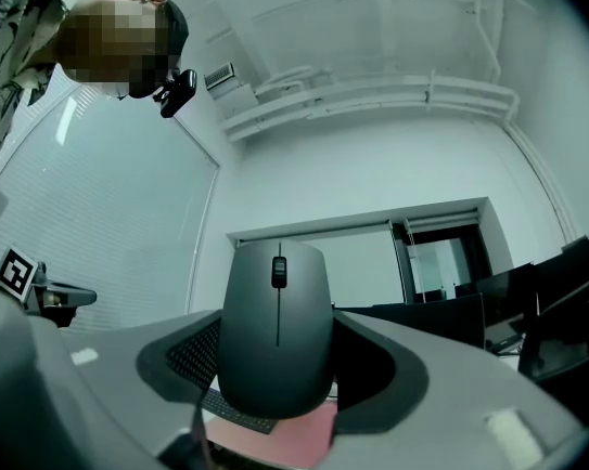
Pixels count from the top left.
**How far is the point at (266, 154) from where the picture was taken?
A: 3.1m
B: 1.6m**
B: 1.6m

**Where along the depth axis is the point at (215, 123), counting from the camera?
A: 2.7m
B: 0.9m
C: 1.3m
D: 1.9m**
C: 1.3m

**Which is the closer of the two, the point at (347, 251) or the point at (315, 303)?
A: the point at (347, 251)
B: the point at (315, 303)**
B: the point at (315, 303)

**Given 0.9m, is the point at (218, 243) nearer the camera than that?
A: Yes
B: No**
B: No

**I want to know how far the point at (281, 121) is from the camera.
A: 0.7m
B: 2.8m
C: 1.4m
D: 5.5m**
C: 1.4m

